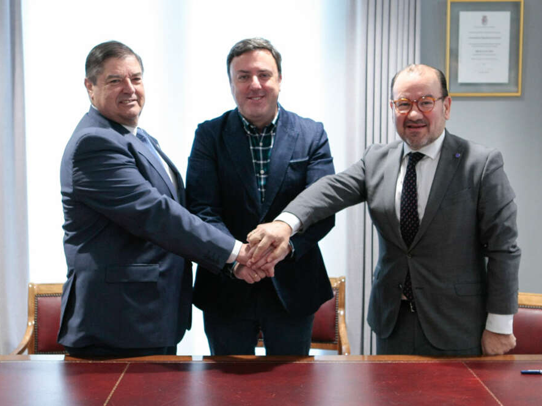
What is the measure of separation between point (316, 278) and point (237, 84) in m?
0.80

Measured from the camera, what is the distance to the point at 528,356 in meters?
1.68

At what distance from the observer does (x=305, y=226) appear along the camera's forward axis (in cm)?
199

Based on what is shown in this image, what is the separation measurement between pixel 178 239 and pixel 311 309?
59 cm

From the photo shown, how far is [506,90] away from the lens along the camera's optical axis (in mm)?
3411

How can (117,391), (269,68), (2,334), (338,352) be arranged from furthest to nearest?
(2,334)
(338,352)
(269,68)
(117,391)

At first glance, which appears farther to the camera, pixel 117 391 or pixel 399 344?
pixel 399 344

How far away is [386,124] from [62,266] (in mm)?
2277

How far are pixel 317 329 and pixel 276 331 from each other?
0.77m

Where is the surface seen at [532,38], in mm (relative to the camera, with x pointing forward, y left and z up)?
(3396, -1622, 1024)

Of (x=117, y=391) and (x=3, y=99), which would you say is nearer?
(x=117, y=391)

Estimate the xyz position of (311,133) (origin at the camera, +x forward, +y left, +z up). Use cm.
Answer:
(218, -16, 28)

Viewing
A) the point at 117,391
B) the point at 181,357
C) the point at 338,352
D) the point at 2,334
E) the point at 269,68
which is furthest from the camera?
the point at 2,334

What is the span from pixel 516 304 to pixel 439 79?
2.63 ft

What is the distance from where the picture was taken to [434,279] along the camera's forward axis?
1854 millimetres

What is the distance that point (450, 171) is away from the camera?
6.14 feet

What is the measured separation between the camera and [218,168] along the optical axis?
213cm

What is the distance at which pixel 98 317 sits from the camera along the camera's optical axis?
1.79 m

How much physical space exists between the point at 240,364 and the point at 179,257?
20.1 inches

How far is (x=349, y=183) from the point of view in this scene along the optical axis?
2069 mm

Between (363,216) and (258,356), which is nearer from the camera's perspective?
(258,356)

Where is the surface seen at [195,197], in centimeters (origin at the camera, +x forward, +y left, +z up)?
(211, 29, 2)

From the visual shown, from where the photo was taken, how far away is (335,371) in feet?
5.13
